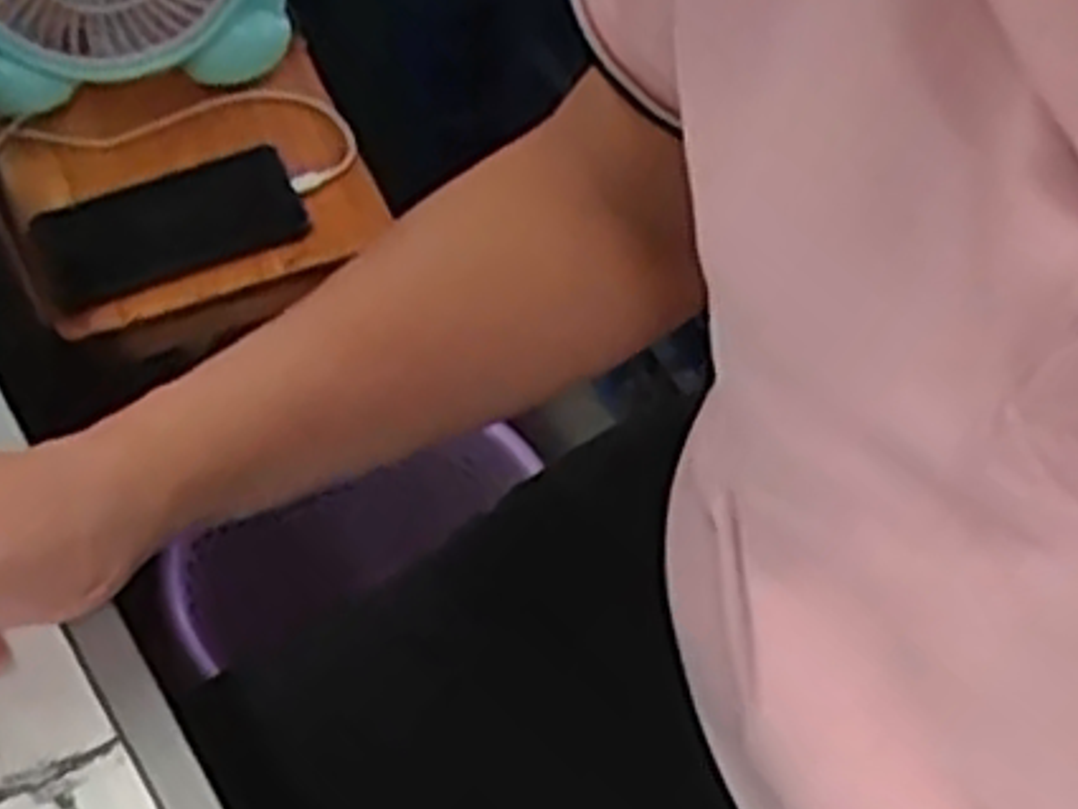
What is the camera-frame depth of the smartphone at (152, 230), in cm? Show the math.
Edges: (38, 271), (294, 187)
Physical size parallel to the image plane: about 17.3 cm
Size in pixels = sqrt((294 - 38)^2 + (271 - 187)^2) = 269 px
Focal length: about 1460 px
Distance = focal length * physical size / size in pixels = 1460 * 17.3 / 269 = 93.9 cm
